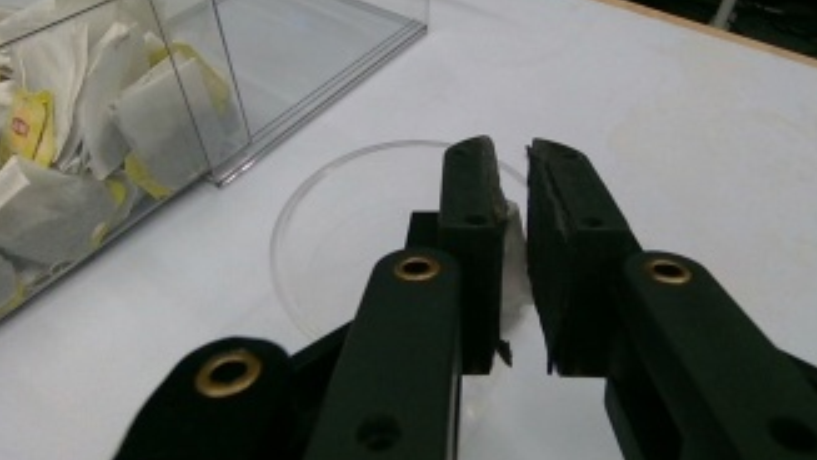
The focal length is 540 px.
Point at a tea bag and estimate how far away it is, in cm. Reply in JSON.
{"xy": [48, 211], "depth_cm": 20.1}
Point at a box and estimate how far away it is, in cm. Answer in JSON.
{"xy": [173, 3], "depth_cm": 20.2}
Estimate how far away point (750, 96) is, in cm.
34.6
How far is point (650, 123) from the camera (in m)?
0.318
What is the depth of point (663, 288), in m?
0.069
